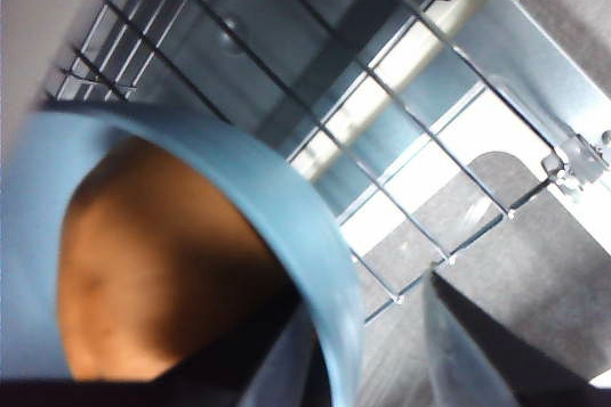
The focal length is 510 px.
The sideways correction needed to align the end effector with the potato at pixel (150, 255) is 5 centimeters left.
